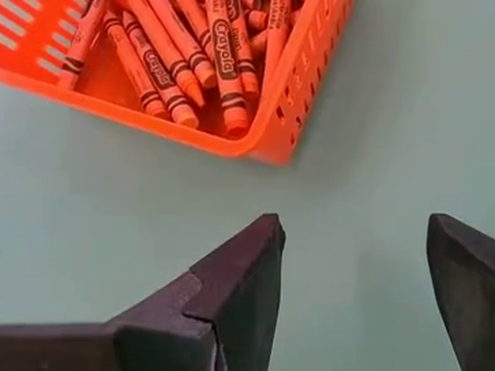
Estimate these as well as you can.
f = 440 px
How much space is there between your fingertips and the orange basket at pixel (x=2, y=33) (centimetres)? No need to be exact.
18 centimetres

Determine whether the orange crayon at pixel (x=177, y=67) is within 5 centimetres of the end-effector fingertips.
No

